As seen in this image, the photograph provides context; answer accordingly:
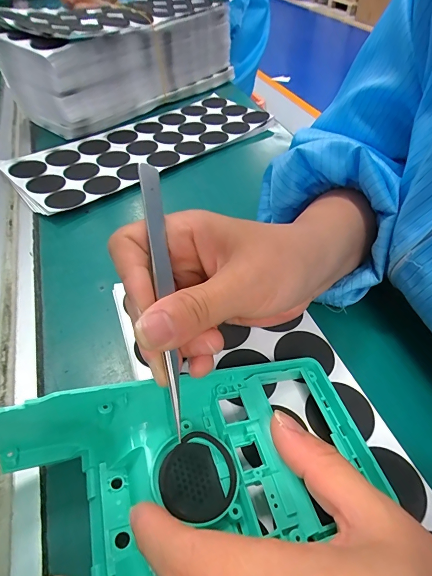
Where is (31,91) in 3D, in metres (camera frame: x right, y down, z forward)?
(-0.204, -0.217, 0.400)

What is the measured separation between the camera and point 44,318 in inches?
9.29

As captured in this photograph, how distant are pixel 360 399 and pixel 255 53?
0.973 meters

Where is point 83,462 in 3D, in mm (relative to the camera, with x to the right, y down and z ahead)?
(-64, 84, 170)

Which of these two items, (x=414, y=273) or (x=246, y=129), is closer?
(x=414, y=273)

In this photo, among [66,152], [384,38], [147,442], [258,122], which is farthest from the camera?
[258,122]

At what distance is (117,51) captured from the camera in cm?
40.8

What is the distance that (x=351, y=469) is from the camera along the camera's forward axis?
0.131 m

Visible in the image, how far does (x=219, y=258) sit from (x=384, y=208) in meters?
0.109

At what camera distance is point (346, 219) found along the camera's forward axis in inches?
8.05

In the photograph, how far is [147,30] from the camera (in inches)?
16.72

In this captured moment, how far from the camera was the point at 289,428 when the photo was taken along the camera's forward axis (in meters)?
0.145

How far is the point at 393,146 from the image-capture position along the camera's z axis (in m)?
0.254

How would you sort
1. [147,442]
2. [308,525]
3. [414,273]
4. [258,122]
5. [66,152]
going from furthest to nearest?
[258,122]
[66,152]
[414,273]
[147,442]
[308,525]

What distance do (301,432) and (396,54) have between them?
24.7 centimetres

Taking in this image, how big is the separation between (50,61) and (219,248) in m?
0.325

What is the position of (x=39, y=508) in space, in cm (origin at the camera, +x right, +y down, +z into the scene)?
(-8.1, 10.2, 16.2)

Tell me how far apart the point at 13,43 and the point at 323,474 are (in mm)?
469

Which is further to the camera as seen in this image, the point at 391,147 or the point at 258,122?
the point at 258,122

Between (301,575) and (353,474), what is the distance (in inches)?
1.95

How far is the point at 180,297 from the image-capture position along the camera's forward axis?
146mm

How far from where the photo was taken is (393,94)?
0.235 m
